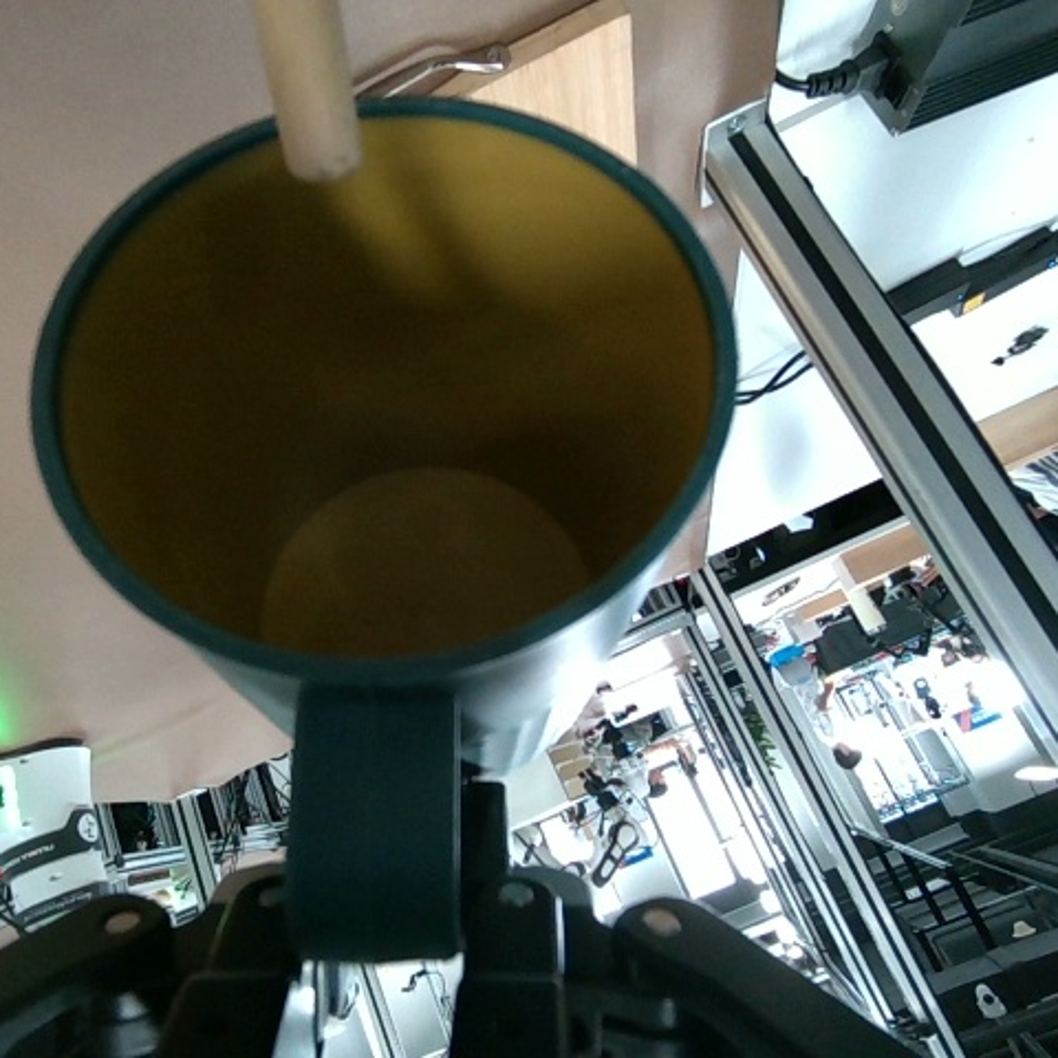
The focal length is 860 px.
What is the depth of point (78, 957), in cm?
10.4
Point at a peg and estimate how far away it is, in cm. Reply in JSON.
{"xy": [309, 91], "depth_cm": 10.0}
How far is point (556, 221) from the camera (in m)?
0.13
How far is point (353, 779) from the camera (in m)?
0.09
